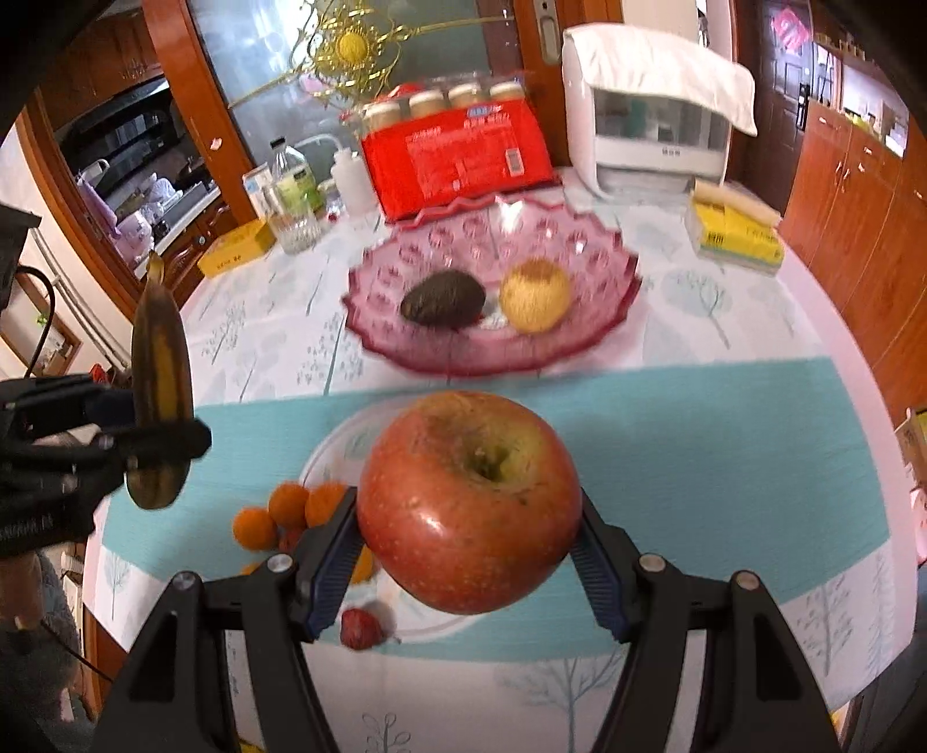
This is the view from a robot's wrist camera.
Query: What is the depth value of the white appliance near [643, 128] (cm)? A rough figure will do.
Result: About 35 cm.
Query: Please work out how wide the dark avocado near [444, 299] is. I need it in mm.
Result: I'd estimate 76 mm.
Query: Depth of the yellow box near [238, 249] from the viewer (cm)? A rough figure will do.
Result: About 56 cm.
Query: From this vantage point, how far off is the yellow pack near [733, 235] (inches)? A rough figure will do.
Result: Estimated at 13 in.
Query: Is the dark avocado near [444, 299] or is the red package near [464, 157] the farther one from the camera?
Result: I'd go with the red package.
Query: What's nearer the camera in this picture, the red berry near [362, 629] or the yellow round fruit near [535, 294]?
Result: The red berry is closest.
